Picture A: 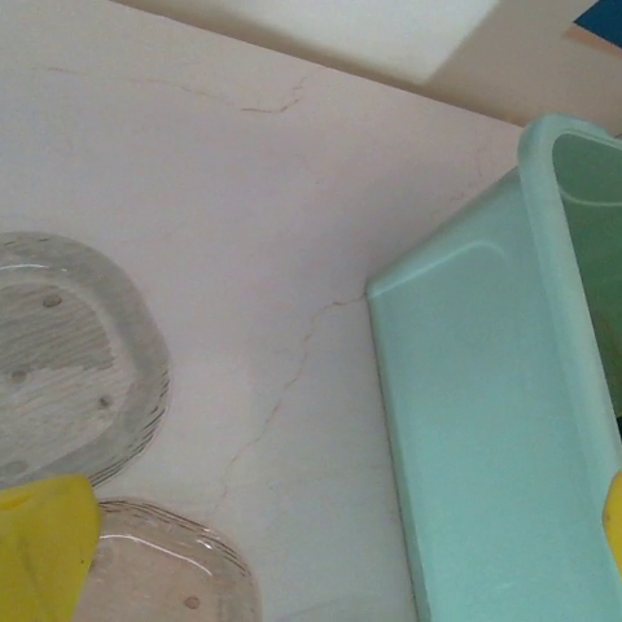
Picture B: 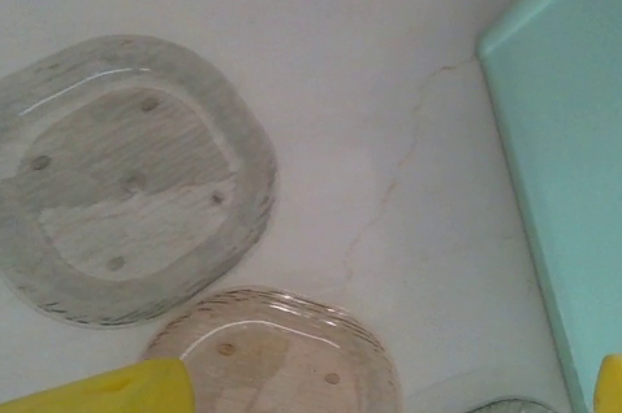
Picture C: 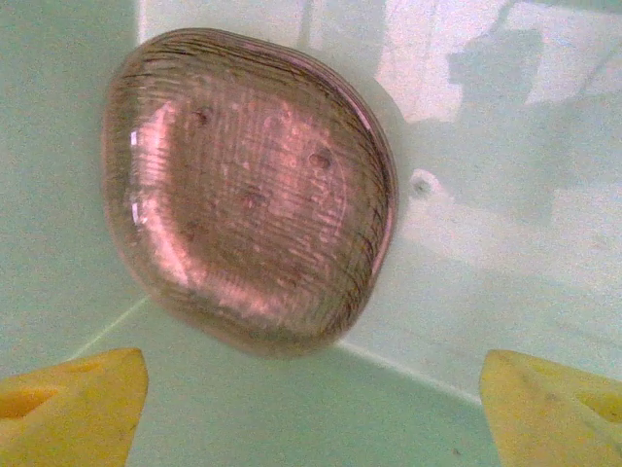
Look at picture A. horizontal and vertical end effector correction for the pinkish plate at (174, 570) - Left: 10 cm / down: 18 cm.
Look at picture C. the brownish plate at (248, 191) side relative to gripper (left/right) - Left.
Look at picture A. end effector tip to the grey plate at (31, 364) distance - 25 cm.
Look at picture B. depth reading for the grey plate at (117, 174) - 28 cm.
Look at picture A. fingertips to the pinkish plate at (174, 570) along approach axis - 12 cm.
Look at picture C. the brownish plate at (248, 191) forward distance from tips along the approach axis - 11 cm.
